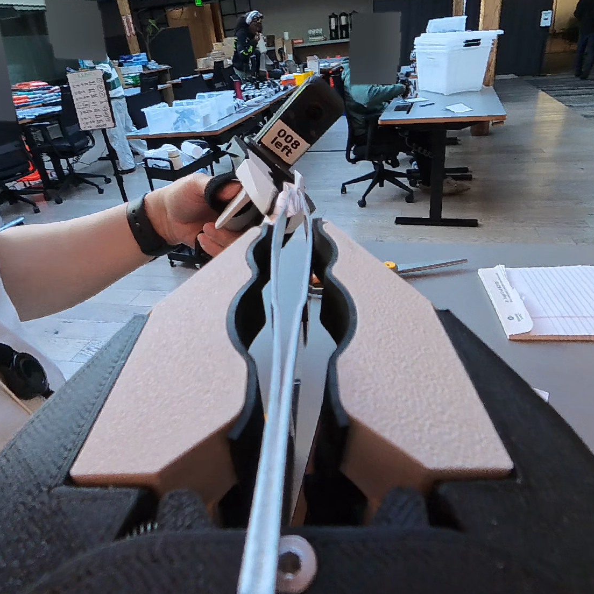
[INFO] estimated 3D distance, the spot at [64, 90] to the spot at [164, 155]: 261 centimetres
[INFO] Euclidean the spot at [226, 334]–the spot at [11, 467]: 4 centimetres
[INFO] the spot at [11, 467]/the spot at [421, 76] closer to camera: the spot at [11, 467]
